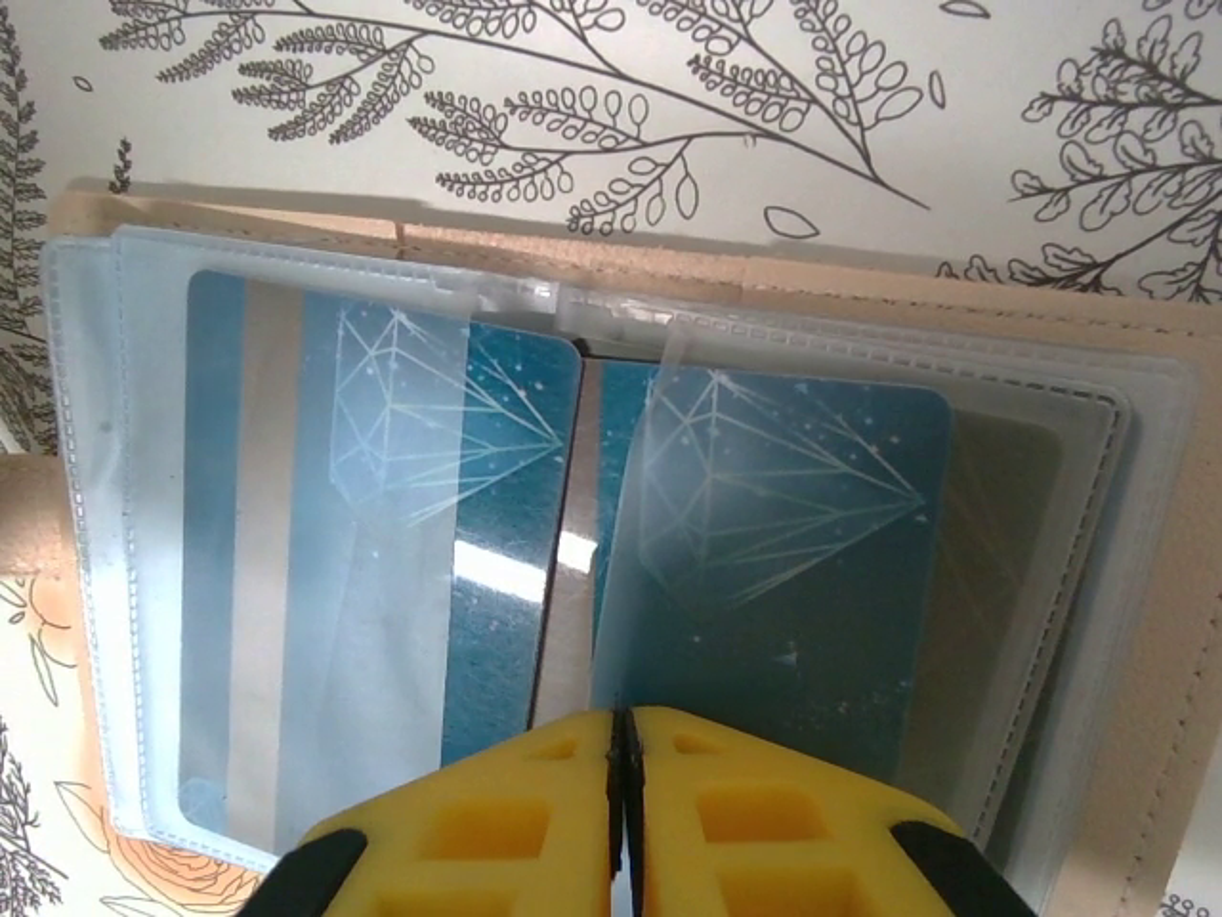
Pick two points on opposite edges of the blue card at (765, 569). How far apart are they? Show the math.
Actual size ≈ 3.7 cm
Edge pixels: (601, 554), (926, 585)
Size in pixels = √((926 − 601)² + (585 − 554)²) = 326 px
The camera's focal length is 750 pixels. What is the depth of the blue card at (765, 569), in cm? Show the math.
Distance = focal length × actual size ÷ size in pixels = 750 × 3.7 ÷ 326 = 8.5 cm
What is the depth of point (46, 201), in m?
0.111
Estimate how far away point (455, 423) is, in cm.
9.0
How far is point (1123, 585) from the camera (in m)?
0.083
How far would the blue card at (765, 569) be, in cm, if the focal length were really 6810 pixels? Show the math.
Distance = focal length × actual size ÷ size in pixels = 6810 × 3.7 ÷ 326 = 77.3 cm
